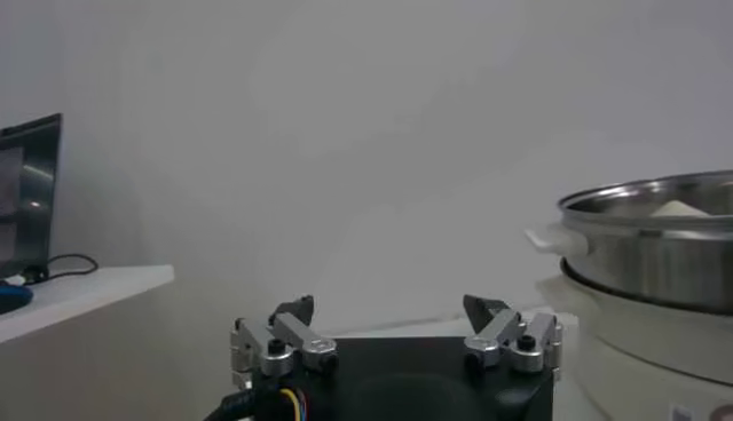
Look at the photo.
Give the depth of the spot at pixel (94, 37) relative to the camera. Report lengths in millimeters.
706 mm
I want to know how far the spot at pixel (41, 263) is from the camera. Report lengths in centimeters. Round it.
56 cm
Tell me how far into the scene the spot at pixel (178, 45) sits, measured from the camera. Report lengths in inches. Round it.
27 in
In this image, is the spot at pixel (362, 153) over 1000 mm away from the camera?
No
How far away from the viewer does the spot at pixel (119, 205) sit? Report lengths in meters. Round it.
0.74 m
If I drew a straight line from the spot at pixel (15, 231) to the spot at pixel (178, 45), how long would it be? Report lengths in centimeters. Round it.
41 cm
